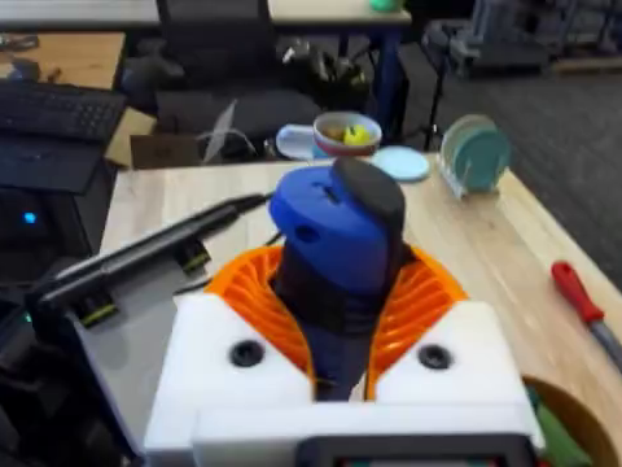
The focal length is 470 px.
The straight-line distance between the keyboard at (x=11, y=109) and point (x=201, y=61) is 4 ft.
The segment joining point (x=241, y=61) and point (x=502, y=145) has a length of 5 ft.
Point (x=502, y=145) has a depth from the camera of 3 ft.
